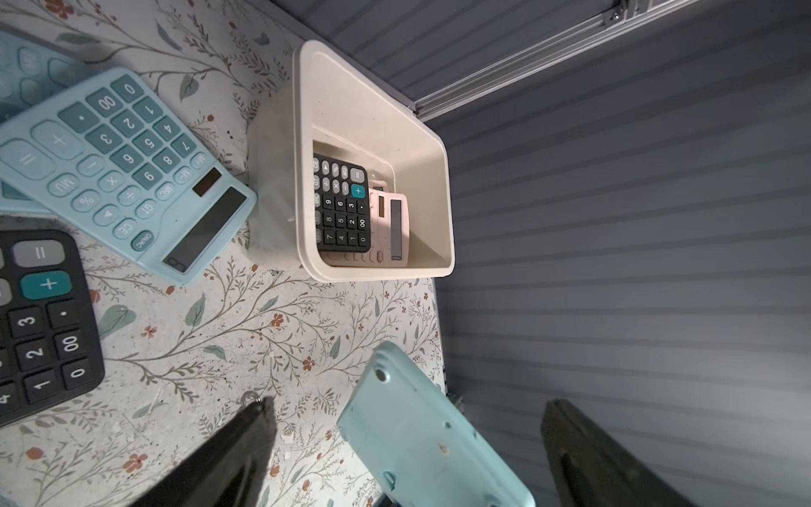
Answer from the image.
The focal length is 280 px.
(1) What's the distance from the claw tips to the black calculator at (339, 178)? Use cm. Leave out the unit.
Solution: 33.5
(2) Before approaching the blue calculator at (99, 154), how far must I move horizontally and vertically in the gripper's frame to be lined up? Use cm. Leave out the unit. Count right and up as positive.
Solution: (-23.7, 5.3)
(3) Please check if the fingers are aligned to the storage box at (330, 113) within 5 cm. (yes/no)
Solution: No
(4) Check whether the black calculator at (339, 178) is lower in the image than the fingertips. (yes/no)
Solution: No
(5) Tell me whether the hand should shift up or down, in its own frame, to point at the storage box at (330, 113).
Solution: up
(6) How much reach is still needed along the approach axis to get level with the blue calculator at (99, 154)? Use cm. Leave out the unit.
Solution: 16.7
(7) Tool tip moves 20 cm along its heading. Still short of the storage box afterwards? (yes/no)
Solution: Yes
